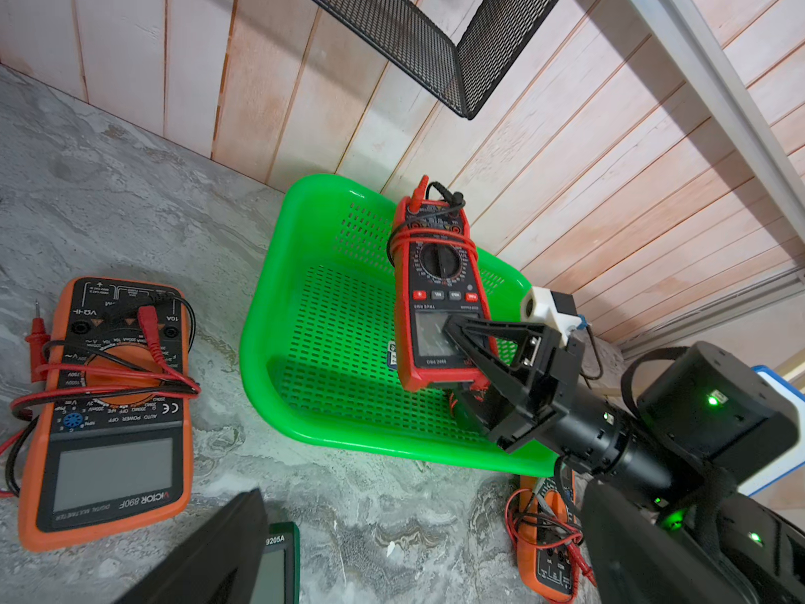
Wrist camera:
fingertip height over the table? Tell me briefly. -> I'd estimate 10.2 inches.
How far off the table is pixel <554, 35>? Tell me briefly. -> Its height is 11.7 inches.
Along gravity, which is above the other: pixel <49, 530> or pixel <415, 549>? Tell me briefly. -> Pixel <49, 530> is higher.
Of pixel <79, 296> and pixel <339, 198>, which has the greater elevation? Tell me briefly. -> It's pixel <339, 198>.
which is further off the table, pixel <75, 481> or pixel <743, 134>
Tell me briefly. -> It's pixel <743, 134>.
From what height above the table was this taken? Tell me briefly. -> It's 13.7 inches up.
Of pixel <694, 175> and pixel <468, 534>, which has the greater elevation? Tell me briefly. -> It's pixel <694, 175>.
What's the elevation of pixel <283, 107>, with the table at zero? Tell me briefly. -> It's 3.6 inches up.
